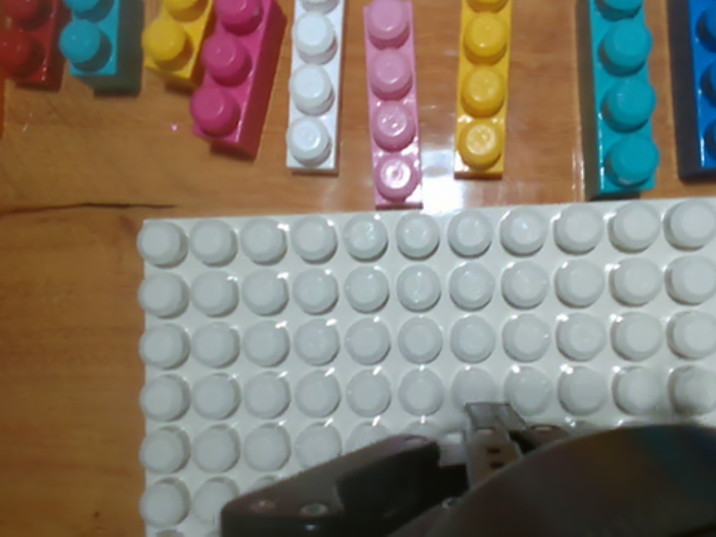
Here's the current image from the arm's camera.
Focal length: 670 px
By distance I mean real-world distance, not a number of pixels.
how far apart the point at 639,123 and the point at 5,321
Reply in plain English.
A string stretched from the point at 639,123 to the point at 5,321 would measure 42.5 centimeters.

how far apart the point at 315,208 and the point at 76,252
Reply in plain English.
A string stretched from the point at 315,208 to the point at 76,252 would measure 16.6 centimeters.

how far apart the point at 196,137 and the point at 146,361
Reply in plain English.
A string stretched from the point at 196,137 to the point at 146,361 would measure 15.2 centimeters.

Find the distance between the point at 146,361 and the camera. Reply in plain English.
Relative to the camera, the point at 146,361 sits at a depth of 42.1 centimeters.

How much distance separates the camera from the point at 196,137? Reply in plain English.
The photo places the point at 196,137 at a depth of 45.9 centimeters.

